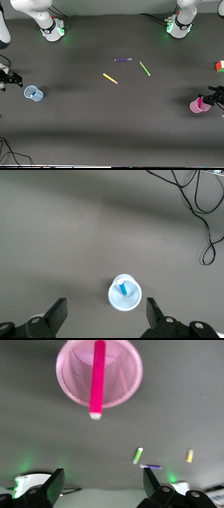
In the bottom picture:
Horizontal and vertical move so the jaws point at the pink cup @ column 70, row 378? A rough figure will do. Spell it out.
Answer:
four centimetres to the left / twelve centimetres up
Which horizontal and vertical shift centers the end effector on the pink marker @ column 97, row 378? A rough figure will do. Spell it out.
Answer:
one centimetre to the left / twelve centimetres up
